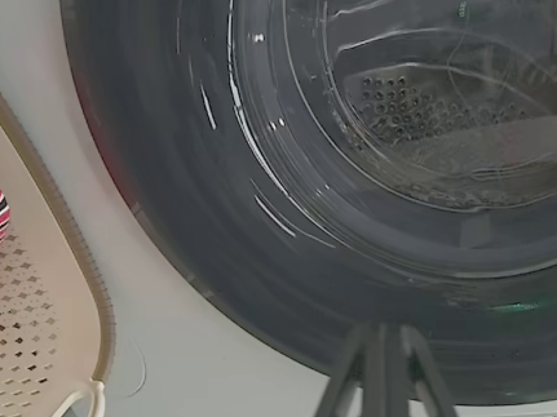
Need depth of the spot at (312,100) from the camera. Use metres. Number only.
0.386
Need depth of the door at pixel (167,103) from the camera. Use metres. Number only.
0.360
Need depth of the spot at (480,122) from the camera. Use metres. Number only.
0.372
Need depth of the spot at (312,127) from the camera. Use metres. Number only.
0.389
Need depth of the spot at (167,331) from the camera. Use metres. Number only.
0.480
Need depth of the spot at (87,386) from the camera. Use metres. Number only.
0.446
